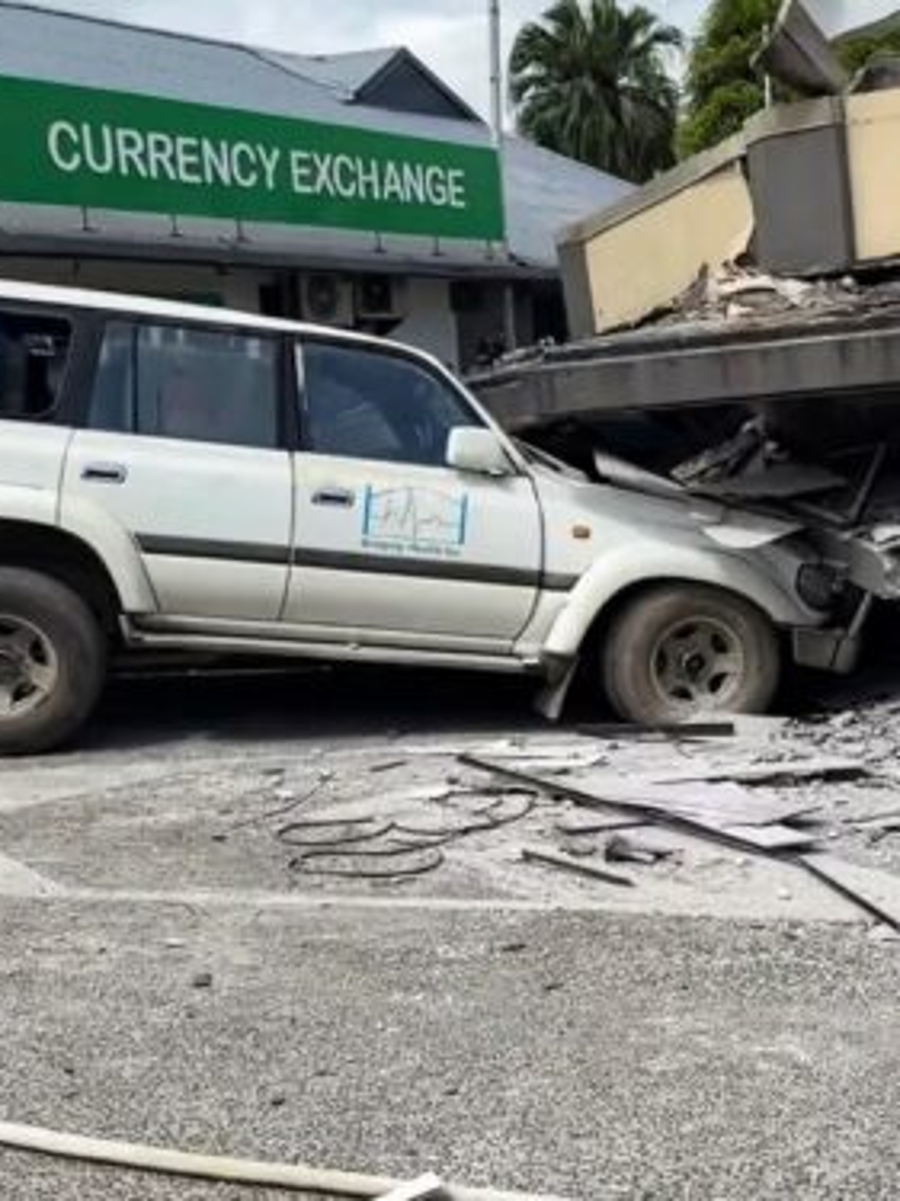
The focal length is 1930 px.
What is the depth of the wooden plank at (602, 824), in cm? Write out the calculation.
Opposite edges: (555, 829), (648, 820)
Real size ≈ 32.4 cm
Size in the image = √((648 − 555)² + (829 − 820)²) = 93 px
Depth = focal length × real size ÷ size in the image = 1930 × 32.4 ÷ 93 = 672.4 cm
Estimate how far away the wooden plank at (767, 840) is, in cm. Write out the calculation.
Opposite edges: (725, 835), (812, 837)
Real size ≈ 28.7 cm
Size in the image = √((812 − 725)² + (837 − 835)²) = 87 px
Depth = focal length × real size ÷ size in the image = 1930 × 28.7 ÷ 87 = 636.7 cm
